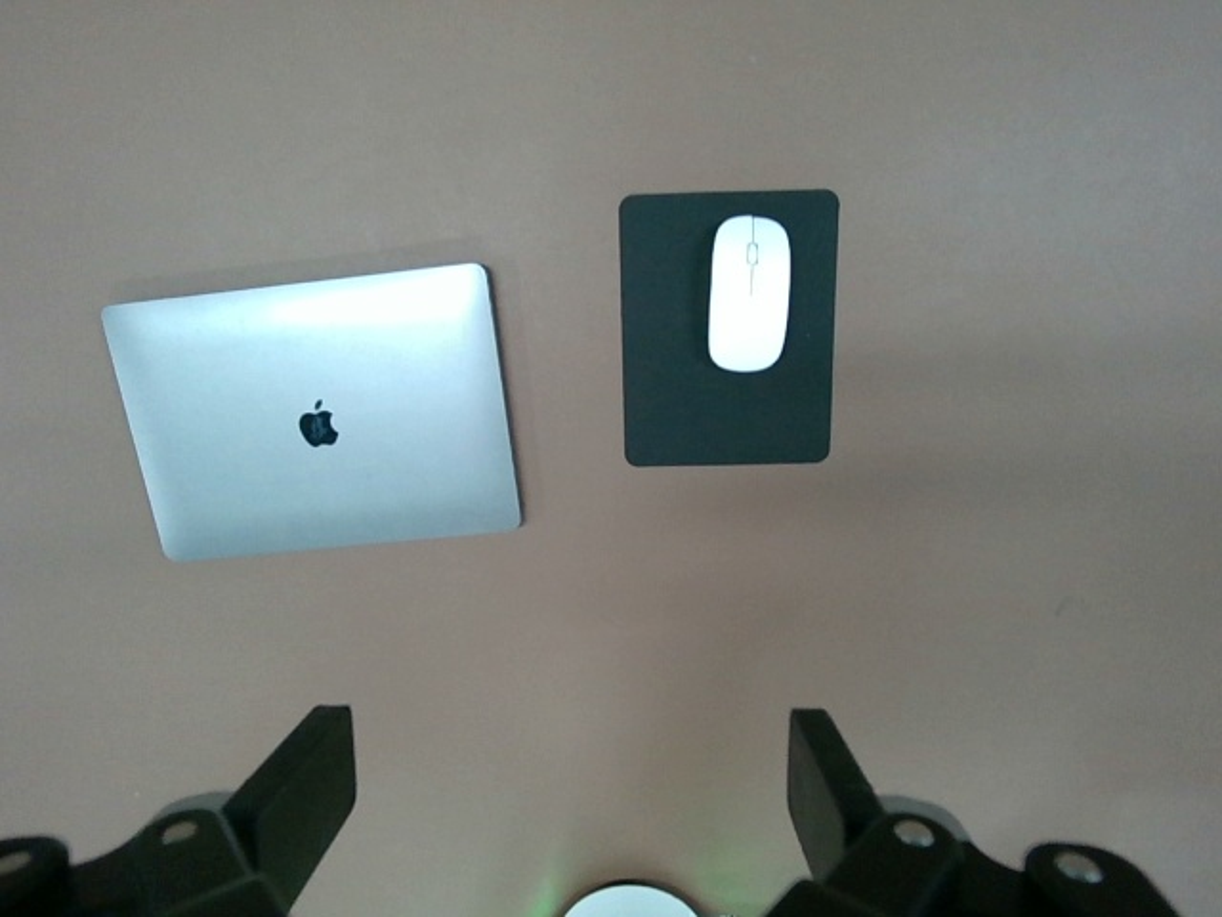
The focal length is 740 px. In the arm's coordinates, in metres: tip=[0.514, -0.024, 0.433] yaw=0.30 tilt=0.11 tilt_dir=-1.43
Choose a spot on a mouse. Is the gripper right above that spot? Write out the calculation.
Mouse: pixel (749, 281)
Spot straight below the gripper: (614, 434)
Gap right in the image ≈ 0.102 m
Gap up in the image ≈ 0.117 m
Image right, in the arm's axes = (cos(yaw), sin(yaw)) = (cos(0.30), sin(0.30)) = (0.955, 0.296)
Image up, in the arm's axes = (-sin(yaw), cos(yaw)) = (-0.296, 0.955)
Move = gap right × image right + gap up × image up = 0.102 × (0.955, 0.296) + 0.117 × (-0.296, 0.955) = (0.063, 0.142) m
Target = tip + move = (0.514, -0.024) + (0.063, 0.142) = (0.577, 0.118) m
Length of the move = √(0.063² + 0.142²) = 0.155 m
Lined up (within 0.02 m)? 0.155 ≥ 0.02, so no
